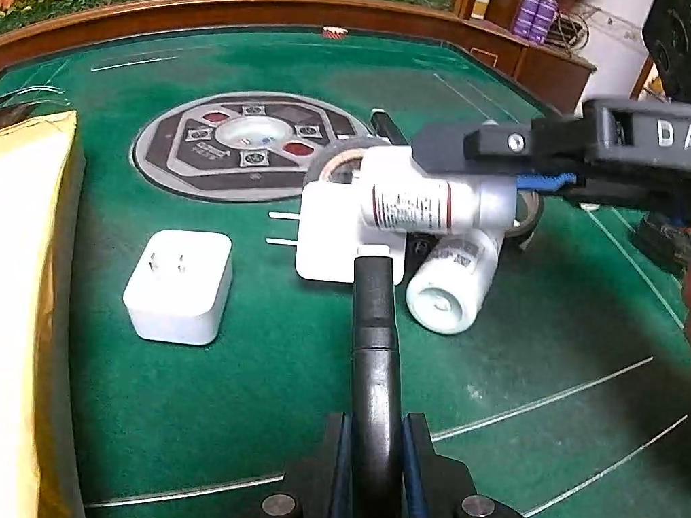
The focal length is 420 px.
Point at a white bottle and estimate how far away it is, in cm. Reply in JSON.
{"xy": [448, 289], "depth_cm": 18.3}
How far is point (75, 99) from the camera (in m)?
0.316
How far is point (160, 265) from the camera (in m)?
0.160
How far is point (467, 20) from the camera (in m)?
1.201
